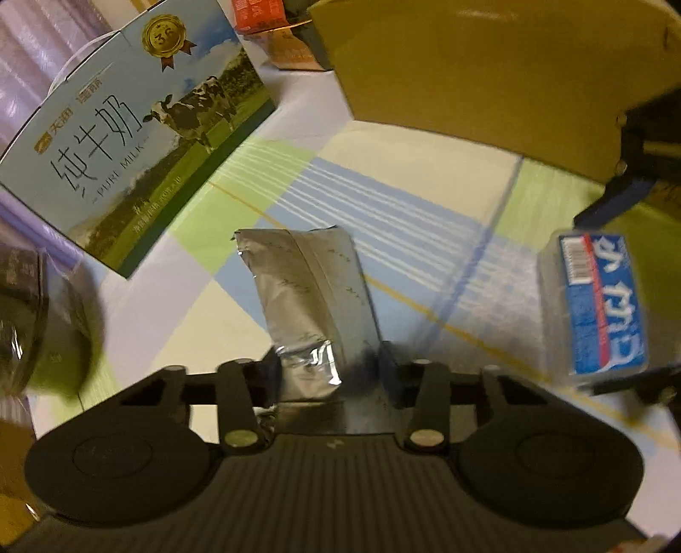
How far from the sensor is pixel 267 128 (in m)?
0.34

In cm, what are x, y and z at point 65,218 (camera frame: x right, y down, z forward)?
(-25.0, -4.8, 21.3)

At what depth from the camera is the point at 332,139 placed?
0.961 ft

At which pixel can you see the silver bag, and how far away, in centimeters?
(310, 289), 14.9 centimeters

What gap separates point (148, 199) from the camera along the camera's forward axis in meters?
0.28

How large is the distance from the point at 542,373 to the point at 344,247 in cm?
14.3

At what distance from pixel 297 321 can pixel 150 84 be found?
269 mm

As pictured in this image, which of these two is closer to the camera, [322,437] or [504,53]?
[322,437]

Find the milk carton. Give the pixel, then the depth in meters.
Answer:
(127,128), 0.229 meters

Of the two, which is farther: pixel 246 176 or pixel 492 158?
pixel 246 176

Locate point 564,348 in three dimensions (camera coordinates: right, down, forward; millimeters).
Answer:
(116, 39, 127)

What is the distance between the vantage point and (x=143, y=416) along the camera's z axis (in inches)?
2.37

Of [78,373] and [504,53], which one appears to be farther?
[78,373]

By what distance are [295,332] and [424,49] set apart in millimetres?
207

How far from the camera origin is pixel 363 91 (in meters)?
0.26

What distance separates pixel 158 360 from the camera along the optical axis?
23.5cm

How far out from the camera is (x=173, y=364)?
0.748 feet

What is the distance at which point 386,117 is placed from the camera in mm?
271

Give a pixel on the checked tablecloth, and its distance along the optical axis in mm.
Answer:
[425, 204], 224 mm

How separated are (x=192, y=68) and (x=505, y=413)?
35.3 cm
